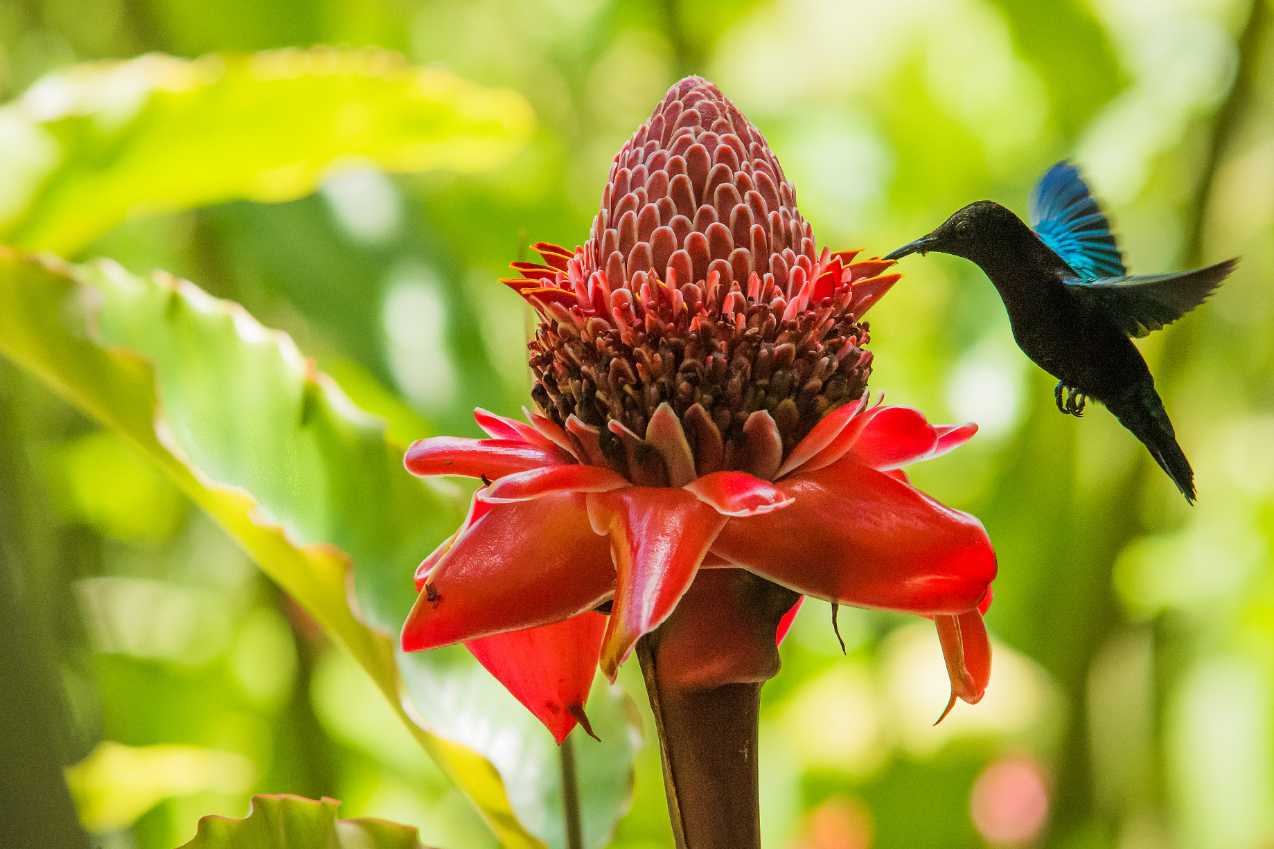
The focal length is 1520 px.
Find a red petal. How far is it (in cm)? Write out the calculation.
Location: (865, 545)
Opposite edges: (726, 525), (993, 562)
Apparent size = √((993 - 726)² + (562 - 525)²) = 270 px
Actual size ≈ 6.4 cm
Distance from the camera = focal length × actual size / apparent size = 1520 × 6.4 / 270 = 36.0 cm
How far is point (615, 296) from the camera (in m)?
0.402
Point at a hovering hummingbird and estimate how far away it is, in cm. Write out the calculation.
Location: (1078, 301)
Opposite edges: (993, 201), (1194, 499)
Apparent size = √((1194 - 993)² + (499 - 201)²) = 359 px
Actual size ≈ 9.8 cm
Distance from the camera = focal length × actual size / apparent size = 1520 × 9.8 / 359 = 41.5 cm
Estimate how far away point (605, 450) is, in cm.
39.8
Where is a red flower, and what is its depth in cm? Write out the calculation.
Location: (692, 430)
Opposite edges: (555, 736), (788, 186)
Apparent size = √((788 - 555)² + (736 - 186)²) = 597 px
Actual size ≈ 15.6 cm
Distance from the camera = focal length × actual size / apparent size = 1520 × 15.6 / 597 = 39.7 cm
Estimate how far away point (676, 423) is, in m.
0.380
